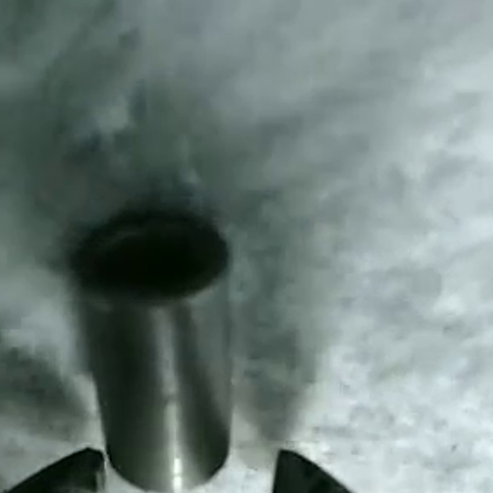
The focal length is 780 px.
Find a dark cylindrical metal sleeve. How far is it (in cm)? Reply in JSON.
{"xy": [152, 269], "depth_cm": 9.4}
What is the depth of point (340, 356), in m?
0.110
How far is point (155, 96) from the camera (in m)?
0.087
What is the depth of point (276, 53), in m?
0.083
